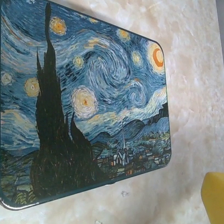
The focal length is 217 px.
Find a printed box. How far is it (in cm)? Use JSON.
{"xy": [85, 94], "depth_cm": 15.5}
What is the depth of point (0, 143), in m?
0.114
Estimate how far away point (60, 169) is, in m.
0.136
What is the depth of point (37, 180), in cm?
12.5
